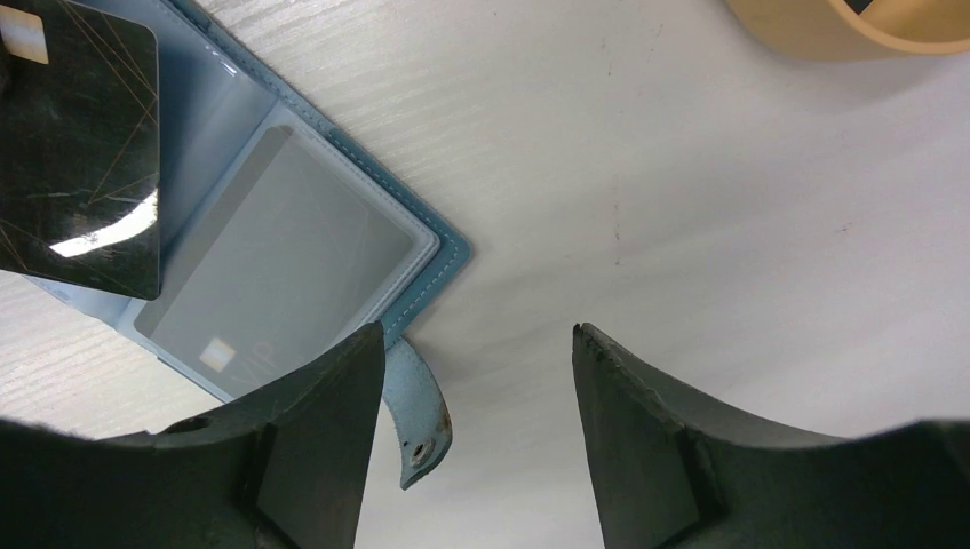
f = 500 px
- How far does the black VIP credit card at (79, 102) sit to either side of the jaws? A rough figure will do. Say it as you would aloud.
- ten centimetres left
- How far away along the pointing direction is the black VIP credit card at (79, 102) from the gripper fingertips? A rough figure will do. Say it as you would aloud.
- three centimetres
